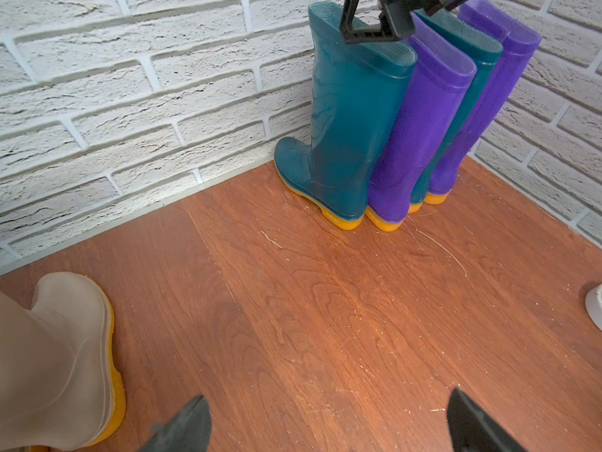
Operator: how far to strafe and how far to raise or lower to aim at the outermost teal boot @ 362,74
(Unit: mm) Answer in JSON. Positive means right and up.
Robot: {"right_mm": 35, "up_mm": 114}
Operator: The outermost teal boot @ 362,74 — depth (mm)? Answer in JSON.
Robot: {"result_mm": 301}
